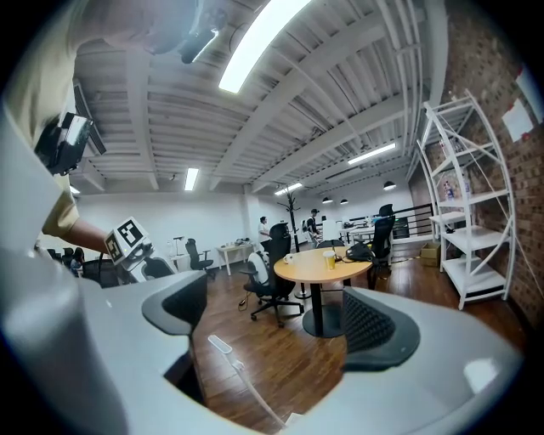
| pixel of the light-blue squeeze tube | Can't see any light-blue squeeze tube |
| the point at 207,249 depth from viewpoint | 13 feet |
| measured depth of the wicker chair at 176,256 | No wicker chair in this image |
| pixel of the black office chair | 267,276 |
| sensor-to-point at 347,118 distance | 7 feet |
